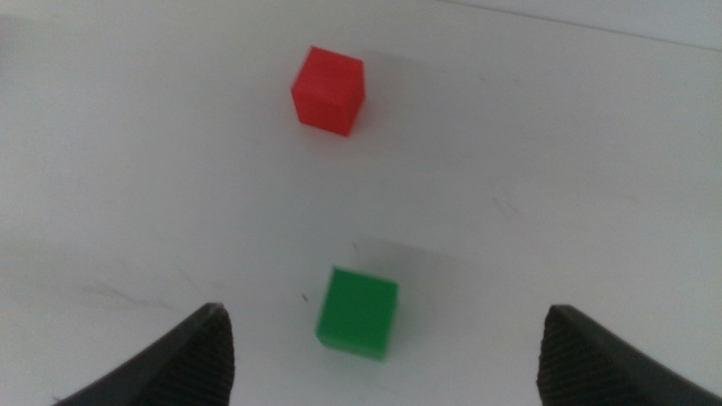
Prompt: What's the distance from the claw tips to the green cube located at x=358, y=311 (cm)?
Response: I'd put it at 25.4 centimetres.

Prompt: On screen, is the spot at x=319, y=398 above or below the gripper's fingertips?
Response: In the photo, the spot at x=319, y=398 is below the gripper's fingertips.

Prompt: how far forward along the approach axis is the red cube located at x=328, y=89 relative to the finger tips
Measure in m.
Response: Around 0.359 metres to go.

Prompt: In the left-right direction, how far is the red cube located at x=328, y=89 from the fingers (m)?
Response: It's 0.037 metres left.

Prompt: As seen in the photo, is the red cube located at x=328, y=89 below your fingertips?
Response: No.

